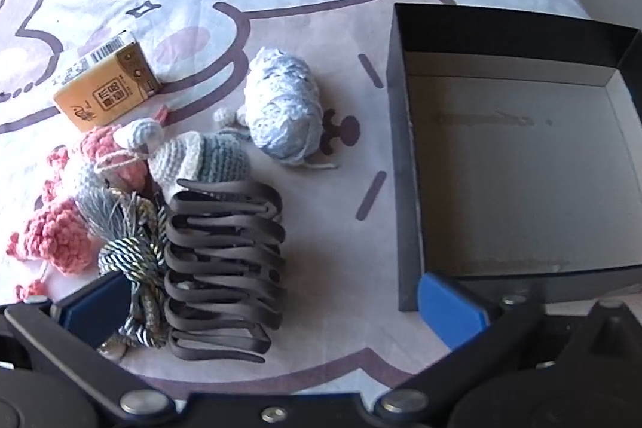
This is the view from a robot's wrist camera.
Straight-line distance, the empty black box at (412, 168) to the pink crochet toy at (57, 234): 197 millimeters.
Ranking the pink crochet toy and the pale blue yarn ball by depth, the farther comes out as the pale blue yarn ball.
From the image, the width of the pale blue yarn ball is estimated at 48 millimeters.
Of the two, the yellow tissue pack and the empty black box, the one nearest the camera is the empty black box.
